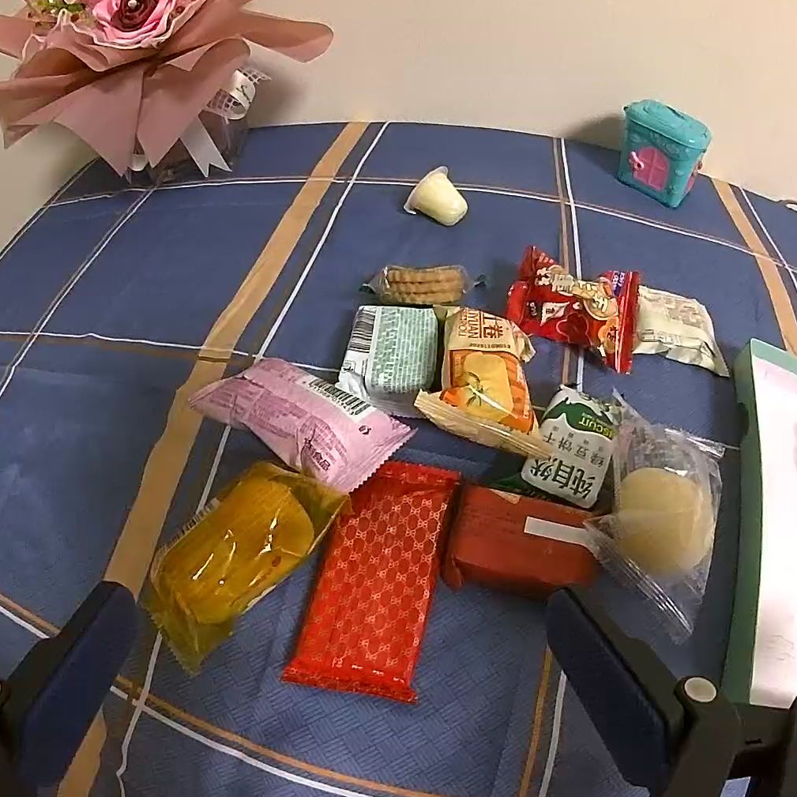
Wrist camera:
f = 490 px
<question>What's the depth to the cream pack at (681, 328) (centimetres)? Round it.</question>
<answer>Looks like 25 centimetres.</answer>
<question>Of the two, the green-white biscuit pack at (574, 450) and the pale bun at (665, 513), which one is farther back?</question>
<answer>My answer is the green-white biscuit pack.</answer>
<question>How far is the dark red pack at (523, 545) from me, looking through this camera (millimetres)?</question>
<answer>It's about 199 millimetres away.</answer>
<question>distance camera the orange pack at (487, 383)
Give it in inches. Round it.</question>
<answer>The orange pack at (487, 383) sits about 8 inches away.</answer>
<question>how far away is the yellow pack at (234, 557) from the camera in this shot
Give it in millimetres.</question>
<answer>Close to 198 millimetres.</answer>
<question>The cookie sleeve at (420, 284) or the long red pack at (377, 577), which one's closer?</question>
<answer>The long red pack is nearer the lens.</answer>
